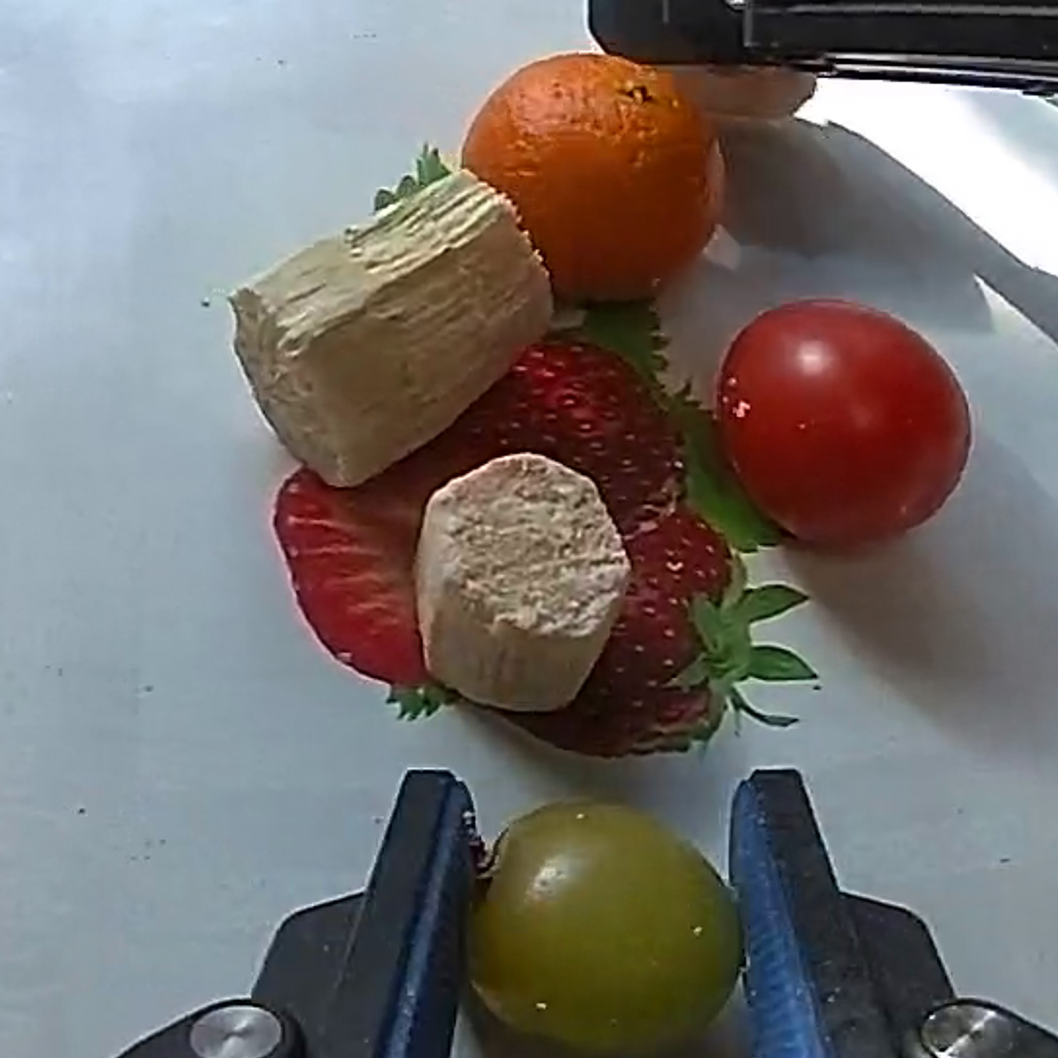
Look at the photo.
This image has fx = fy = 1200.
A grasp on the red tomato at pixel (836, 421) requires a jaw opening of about 3.4 cm.
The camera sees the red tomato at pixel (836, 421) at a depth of 14.4 cm.
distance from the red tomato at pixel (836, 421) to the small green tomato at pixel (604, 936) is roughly 6.8 cm
